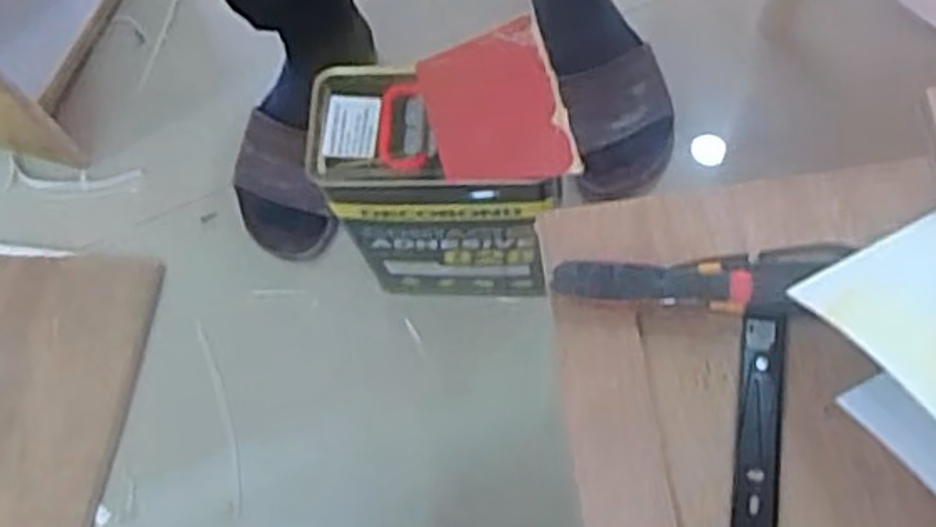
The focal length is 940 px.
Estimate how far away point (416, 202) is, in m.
0.676
